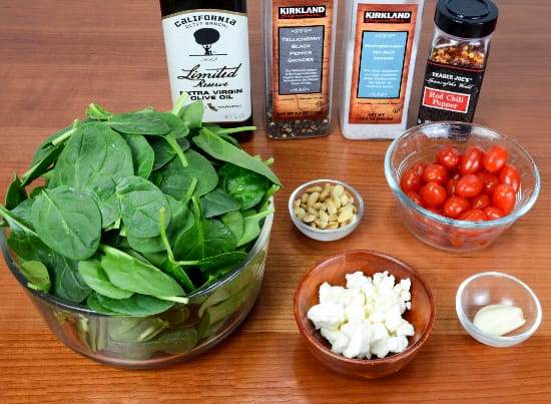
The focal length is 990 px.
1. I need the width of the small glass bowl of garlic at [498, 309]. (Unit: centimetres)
Roughly 6.7 cm
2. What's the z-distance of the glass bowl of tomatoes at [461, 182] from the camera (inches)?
Roughly 31.6 in
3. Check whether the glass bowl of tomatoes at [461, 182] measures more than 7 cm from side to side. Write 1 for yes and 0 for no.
1
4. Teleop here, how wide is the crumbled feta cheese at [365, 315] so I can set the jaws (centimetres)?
Roughly 7.3 cm
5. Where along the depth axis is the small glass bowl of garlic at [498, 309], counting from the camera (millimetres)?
Roughly 741 mm
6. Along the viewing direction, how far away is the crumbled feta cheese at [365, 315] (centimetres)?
Roughly 71.3 cm
